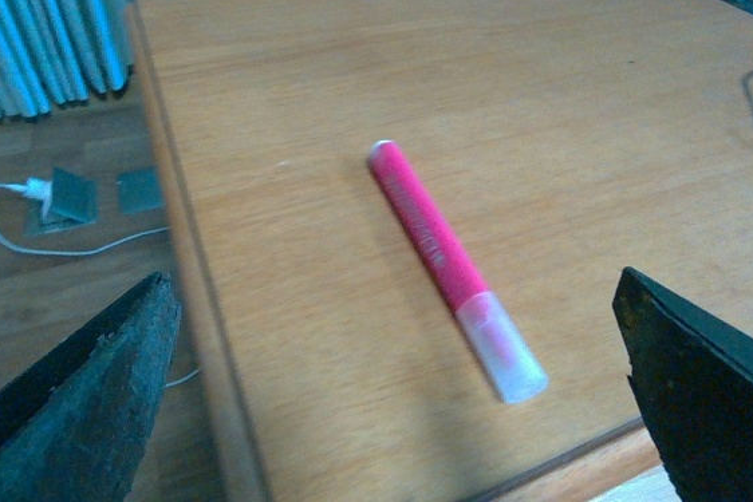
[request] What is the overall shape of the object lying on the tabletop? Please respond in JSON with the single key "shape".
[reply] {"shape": "cylindrical"}
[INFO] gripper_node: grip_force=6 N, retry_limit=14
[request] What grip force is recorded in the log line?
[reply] The recorded grip force is 6 N.
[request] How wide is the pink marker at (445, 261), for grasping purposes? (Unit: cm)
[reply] About 1.6 cm
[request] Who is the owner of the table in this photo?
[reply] The photo cannot show that.
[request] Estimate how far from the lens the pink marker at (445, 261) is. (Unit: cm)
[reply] About 21.1 cm
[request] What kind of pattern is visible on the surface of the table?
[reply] A wood grain pattern
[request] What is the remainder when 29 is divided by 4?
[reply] The remainder is 1
